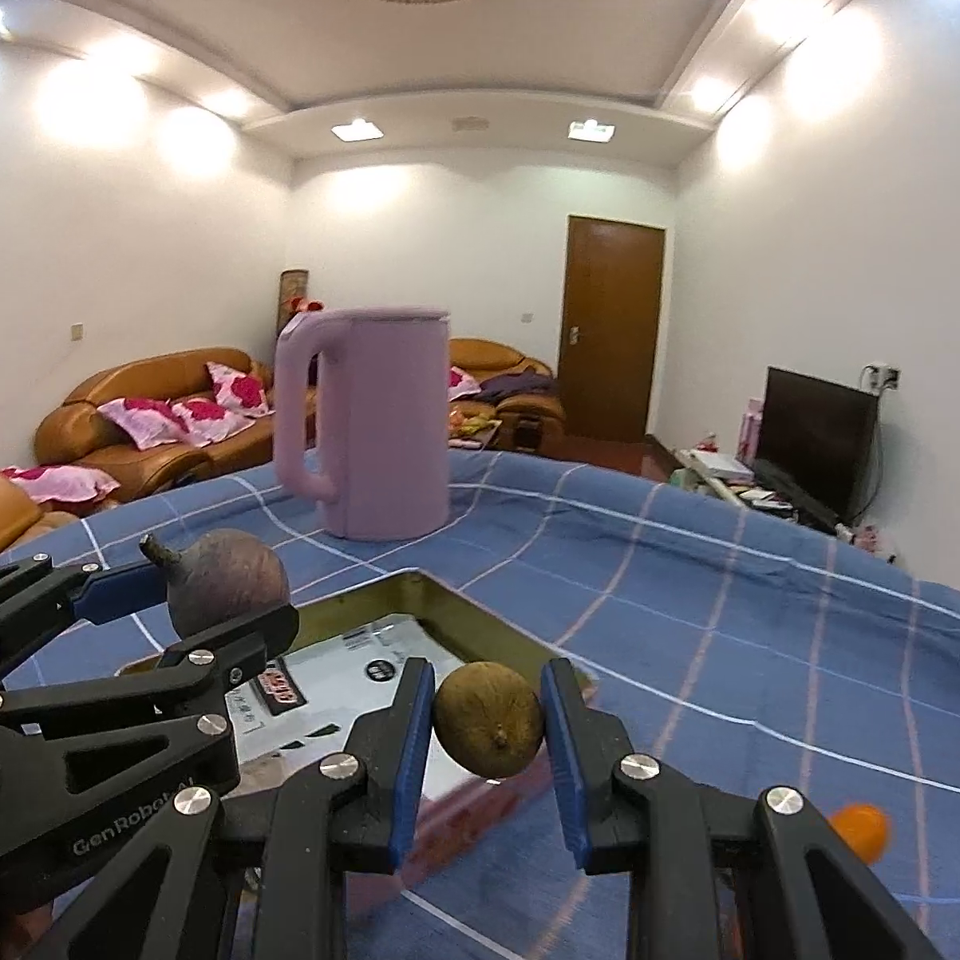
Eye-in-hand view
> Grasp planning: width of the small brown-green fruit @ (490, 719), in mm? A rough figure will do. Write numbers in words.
twenty-seven millimetres
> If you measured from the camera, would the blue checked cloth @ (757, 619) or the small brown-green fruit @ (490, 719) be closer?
the small brown-green fruit
